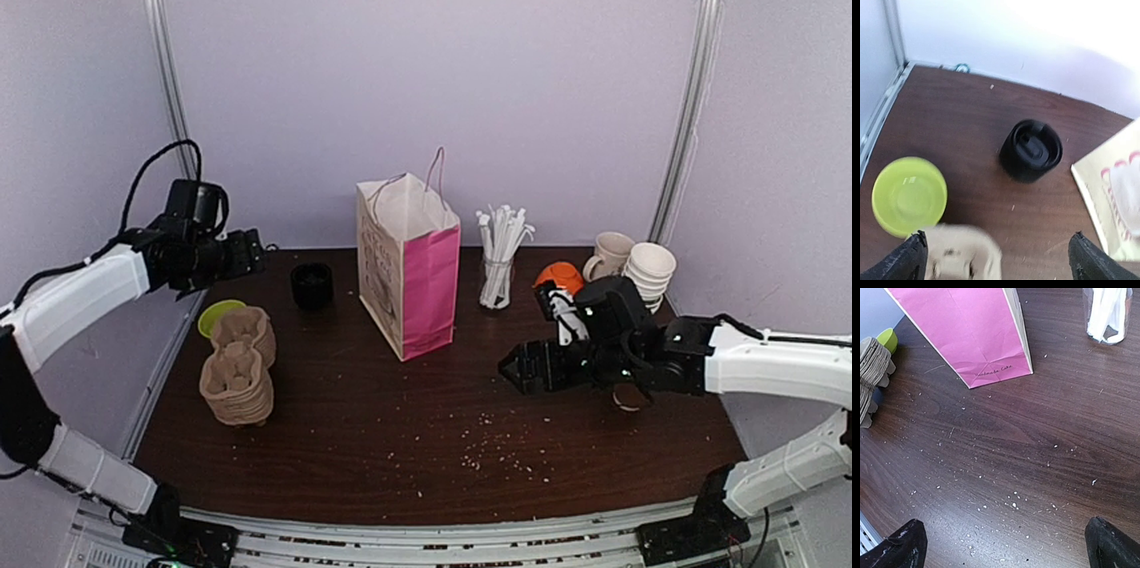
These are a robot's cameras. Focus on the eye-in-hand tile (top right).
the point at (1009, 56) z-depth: 42.8 centimetres
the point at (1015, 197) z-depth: 32.9 centimetres
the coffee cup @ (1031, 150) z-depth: 31.2 centimetres
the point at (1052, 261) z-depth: 28.5 centimetres
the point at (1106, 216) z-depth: 29.8 centimetres
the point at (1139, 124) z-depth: 21.6 centimetres
